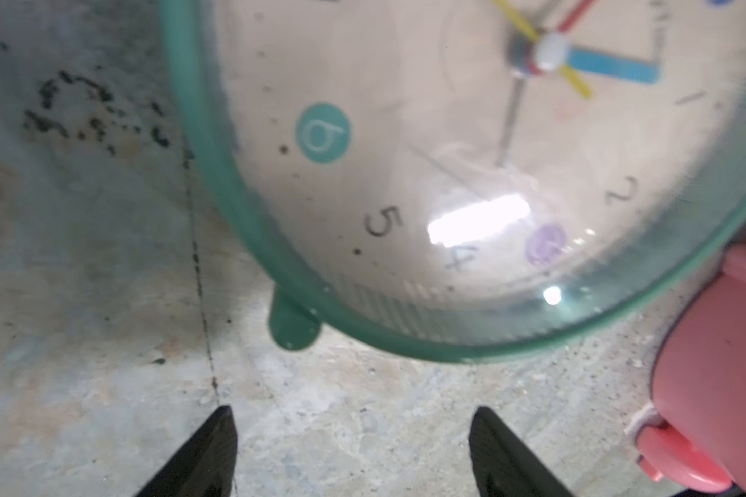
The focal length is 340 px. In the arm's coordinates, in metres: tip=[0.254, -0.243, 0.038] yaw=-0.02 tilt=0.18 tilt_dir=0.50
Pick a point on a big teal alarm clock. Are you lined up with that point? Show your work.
Big teal alarm clock: pixel (496, 111)
Where the gripper would land: (340, 346)
Error right in the picture ≈ 0.032 m
Error up in the picture ≈ 0.076 m
Picture right, in the arm's axes = (cos(yaw), sin(yaw)) = (cos(-0.02), sin(-0.02)) = (1.000, -0.020)
Picture up, in the arm's axes = (-sin(yaw), cos(yaw)) = (0.020, 1.000)
Move = error right × picture right + error up × picture up = 0.032 × (1.000, -0.020) + 0.076 × (0.020, 1.000) = (0.034, 0.075) m
Goal = tip + move = (0.254, -0.243) + (0.034, 0.075) = (0.288, -0.168) m
Length of the move = √(0.034² + 0.075²) = 0.082 m
Lined up (within 0.02 m)? 0.082 ≥ 0.02, so no
